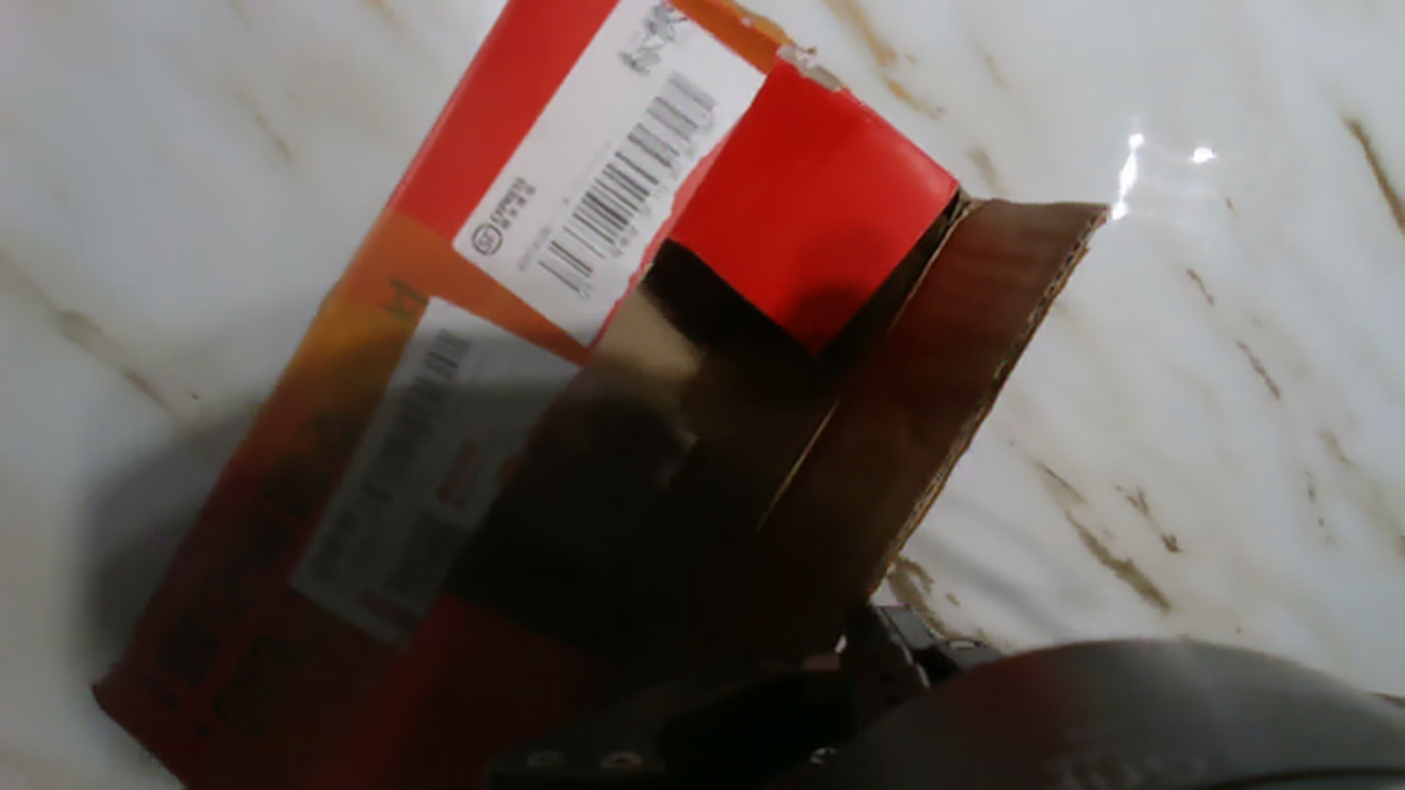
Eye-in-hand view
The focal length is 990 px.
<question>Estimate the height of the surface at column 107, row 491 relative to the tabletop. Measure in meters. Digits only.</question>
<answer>0.000</answer>
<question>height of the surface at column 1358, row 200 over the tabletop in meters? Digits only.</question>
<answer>0.000</answer>
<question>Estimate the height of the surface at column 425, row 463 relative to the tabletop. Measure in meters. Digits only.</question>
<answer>0.156</answer>
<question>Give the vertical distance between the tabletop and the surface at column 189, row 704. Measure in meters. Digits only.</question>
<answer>0.156</answer>
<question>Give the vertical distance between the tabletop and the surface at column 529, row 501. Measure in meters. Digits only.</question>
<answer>0.064</answer>
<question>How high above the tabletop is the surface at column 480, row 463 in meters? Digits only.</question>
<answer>0.159</answer>
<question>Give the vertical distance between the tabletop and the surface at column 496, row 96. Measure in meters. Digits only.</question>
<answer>0.143</answer>
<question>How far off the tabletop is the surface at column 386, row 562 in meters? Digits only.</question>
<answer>0.159</answer>
